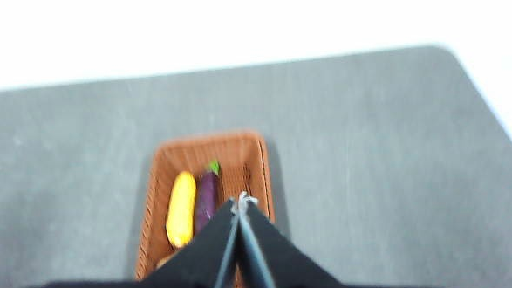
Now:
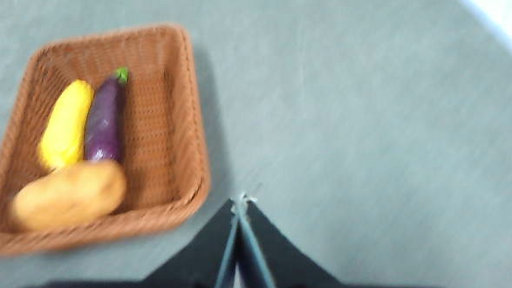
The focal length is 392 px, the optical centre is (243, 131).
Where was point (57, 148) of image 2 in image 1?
[176, 231]
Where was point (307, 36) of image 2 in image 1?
[355, 136]
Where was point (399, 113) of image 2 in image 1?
[424, 216]
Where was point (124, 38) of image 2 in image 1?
[217, 141]
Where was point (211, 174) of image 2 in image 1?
hidden
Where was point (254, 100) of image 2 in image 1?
[311, 194]
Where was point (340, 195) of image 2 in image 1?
[372, 282]
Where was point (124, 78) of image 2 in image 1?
[216, 172]
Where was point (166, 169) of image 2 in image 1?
hidden
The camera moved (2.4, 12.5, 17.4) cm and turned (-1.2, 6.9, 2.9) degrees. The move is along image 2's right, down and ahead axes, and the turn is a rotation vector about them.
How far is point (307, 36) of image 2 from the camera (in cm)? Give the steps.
In image 1: (355, 136)
Lens distortion: small
Corrected for the turn = (355, 136) rotated by (1.2, -6.9, -2.9) degrees = (305, 123)
Parallax in y = 123 - 36 = 87 px
Pixels from centre = 123 - 131 = -8 px
Depth = (focal length × move down - pixels from centre × move ahead) / parallax = (392 × 12.5 - (-8) × 17.4) / 87 = (4900 - (-139.2)) / 87 = 5039.2 / 87 = 57.9 cm
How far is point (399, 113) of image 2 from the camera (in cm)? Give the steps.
In image 1: (424, 216)
Lens distortion: small
Corrected for the turn = (424, 216) rotated by (1.2, -6.9, -2.9) degrees = (373, 196)
Parallax in y = 196 - 113 = 83 px
Pixels from centre = 196 - 131 = 65 px
Depth = (focal length × move down - pixels from centre × move ahead) / parallax = (392 × 12.5 - 65 × 17.4) / 83 = (4900 - 1131) / 83 = 3769 / 83 = 45.4 cm
